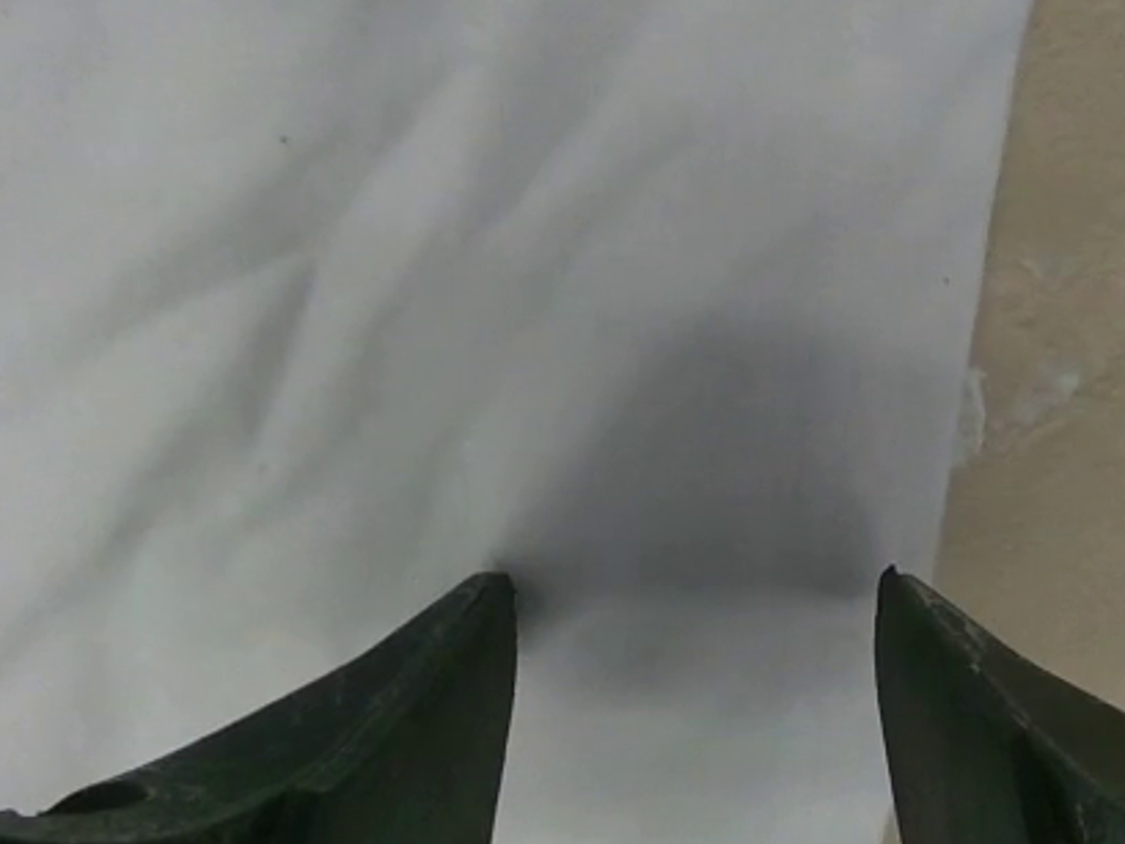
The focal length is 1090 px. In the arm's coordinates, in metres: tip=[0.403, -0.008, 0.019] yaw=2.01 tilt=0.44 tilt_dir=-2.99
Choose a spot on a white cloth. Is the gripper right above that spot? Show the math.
White cloth: pixel (347, 202)
Spot straight below the gripper: (688, 575)
Error right in the image ~ -0.040 m
Error up in the image ~ 0.054 m
Image right, in the arm's axes = (cos(yaw), sin(yaw)) = (cos(2.01), sin(2.01)) = (-0.425, 0.905)
Image up, in the arm's axes = (-sin(yaw), cos(yaw)) = (-0.905, -0.425)
Move = error right * image right + error up * image up = -0.040 * (-0.425, 0.905) + 0.054 * (-0.905, -0.425) = (-0.032, -0.059) m
New position = tip + move = (0.403, -0.008) + (-0.032, -0.059) = (0.371, -0.067) m
Distance to move = sqrt((-0.032)**2 + (-0.059)**2) = 0.067 m
Lined up (within 0.02 m)? 0.067 >= 0.02, so no
